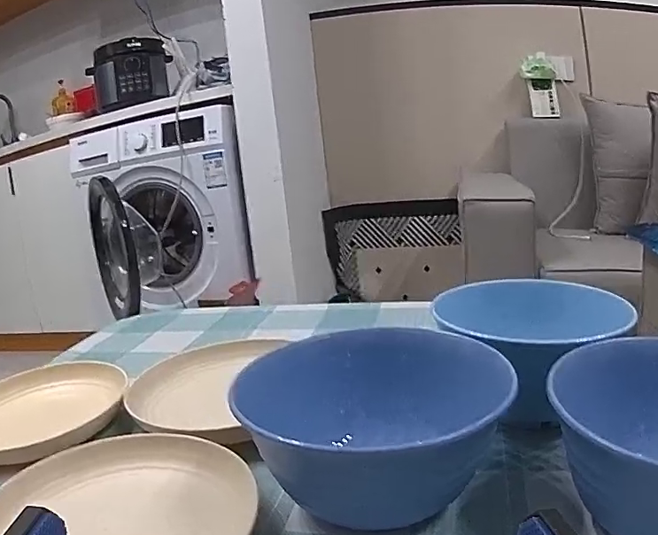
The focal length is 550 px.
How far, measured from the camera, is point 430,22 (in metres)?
1.91

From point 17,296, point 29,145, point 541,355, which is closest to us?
point 541,355

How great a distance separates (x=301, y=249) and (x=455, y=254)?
65.0cm

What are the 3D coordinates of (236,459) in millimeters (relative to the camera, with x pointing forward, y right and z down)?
(333, -60, 124)

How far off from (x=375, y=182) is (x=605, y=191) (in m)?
0.88

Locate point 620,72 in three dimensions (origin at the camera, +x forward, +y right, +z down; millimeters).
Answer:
(1765, 1099, -784)

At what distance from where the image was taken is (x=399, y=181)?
209.8 centimetres

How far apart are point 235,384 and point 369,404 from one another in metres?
0.11

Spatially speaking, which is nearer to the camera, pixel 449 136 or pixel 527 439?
pixel 527 439

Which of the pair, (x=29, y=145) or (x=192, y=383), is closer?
(x=192, y=383)

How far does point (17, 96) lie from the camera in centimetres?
245.9

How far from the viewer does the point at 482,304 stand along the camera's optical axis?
18.84 inches

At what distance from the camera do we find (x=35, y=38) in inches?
92.71

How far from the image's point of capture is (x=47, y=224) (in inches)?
77.16

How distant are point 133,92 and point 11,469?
1.63 meters

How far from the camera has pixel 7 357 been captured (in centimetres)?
212.2

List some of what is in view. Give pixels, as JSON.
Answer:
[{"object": "back bowl", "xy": [535, 326]}]

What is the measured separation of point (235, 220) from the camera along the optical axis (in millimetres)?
1683
